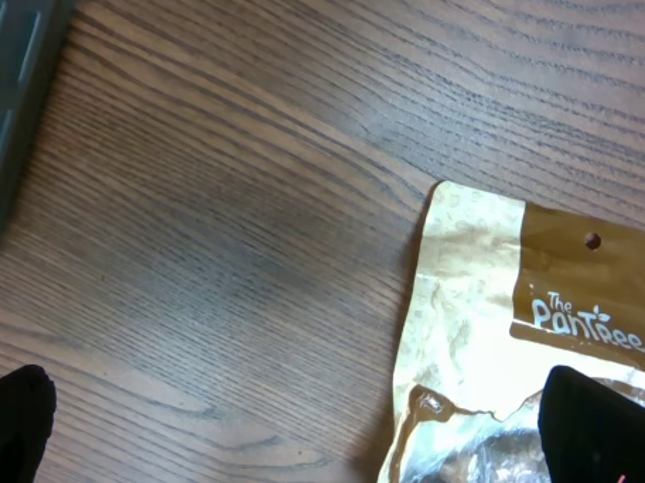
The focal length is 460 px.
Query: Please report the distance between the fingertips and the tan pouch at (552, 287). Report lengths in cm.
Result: 16.3
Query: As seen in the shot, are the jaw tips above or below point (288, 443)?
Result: above
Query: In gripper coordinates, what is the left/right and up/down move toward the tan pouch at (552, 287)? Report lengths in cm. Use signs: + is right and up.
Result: (11.9, -4.1)
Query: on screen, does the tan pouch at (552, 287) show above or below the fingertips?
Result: above
